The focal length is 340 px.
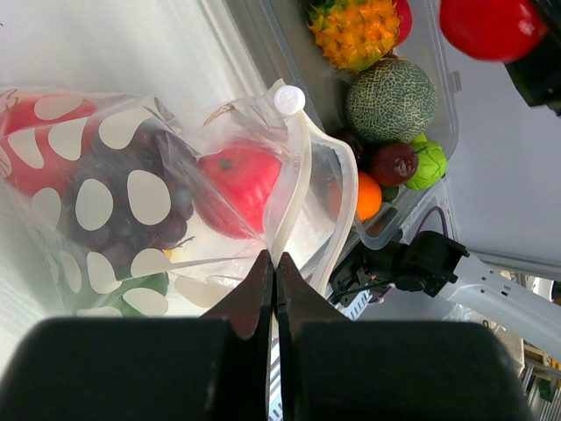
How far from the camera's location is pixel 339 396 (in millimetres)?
29

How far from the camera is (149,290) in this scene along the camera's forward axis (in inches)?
9.12

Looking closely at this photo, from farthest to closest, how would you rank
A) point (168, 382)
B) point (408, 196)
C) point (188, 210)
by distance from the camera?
point (408, 196) > point (188, 210) > point (168, 382)

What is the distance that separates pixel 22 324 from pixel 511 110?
75.1 cm

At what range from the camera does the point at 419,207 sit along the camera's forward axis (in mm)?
700

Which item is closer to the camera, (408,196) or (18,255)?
(18,255)

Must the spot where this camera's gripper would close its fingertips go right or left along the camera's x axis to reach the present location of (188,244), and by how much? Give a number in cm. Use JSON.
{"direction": "left", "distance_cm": 5.9}

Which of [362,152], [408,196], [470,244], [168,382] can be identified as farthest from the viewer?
[470,244]

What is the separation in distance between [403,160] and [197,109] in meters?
0.263

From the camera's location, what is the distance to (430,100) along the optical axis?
0.439 meters

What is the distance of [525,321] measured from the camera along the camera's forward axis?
1.387 feet

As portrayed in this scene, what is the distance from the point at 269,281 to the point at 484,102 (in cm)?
67.5

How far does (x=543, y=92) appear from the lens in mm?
265

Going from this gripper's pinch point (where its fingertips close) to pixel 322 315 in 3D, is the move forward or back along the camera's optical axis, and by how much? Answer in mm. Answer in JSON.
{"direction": "back", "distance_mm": 69}

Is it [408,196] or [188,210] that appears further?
[408,196]

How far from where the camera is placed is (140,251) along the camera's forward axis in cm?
22.1

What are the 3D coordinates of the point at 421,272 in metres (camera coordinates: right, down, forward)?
(0.199, 0.083, 0.485)

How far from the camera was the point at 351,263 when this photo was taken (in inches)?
21.82

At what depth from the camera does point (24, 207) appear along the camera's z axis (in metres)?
0.265

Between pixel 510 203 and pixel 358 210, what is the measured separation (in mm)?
443

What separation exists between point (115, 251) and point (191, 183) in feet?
0.219

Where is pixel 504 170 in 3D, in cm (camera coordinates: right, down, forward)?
(44.0, -8.5, 66.9)

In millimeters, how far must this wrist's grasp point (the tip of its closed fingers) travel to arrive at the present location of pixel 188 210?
98

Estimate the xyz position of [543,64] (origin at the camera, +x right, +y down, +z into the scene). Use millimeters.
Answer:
(198, -113, 256)

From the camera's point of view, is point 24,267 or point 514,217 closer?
point 24,267

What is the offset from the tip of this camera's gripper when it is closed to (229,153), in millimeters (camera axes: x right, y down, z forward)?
(-33, -60, 80)

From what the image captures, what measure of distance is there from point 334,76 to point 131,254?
0.391 metres
